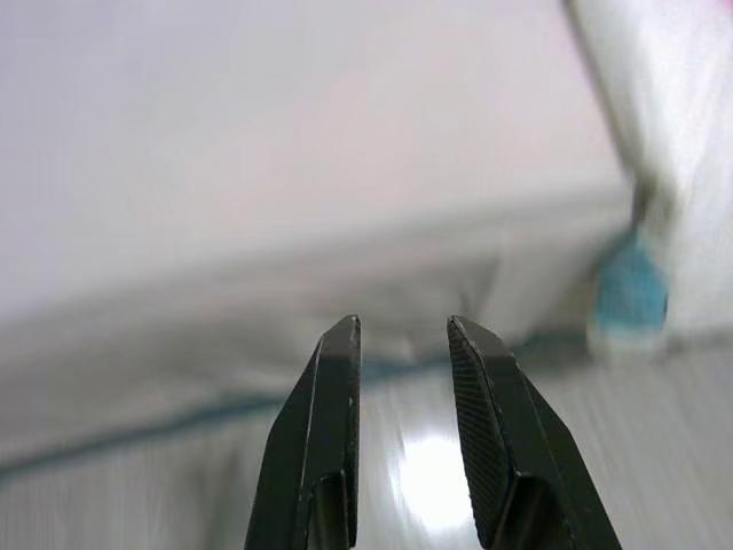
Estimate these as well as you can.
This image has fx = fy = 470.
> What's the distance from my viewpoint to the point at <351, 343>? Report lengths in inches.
approximately 3.6 inches
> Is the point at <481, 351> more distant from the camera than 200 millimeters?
no
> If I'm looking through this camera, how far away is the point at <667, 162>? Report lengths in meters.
approximately 0.348 meters
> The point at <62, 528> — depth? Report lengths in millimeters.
approximately 634 millimeters
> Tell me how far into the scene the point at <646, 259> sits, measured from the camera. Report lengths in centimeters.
approximately 34.3 centimeters
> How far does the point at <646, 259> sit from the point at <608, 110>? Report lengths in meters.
approximately 0.120 meters
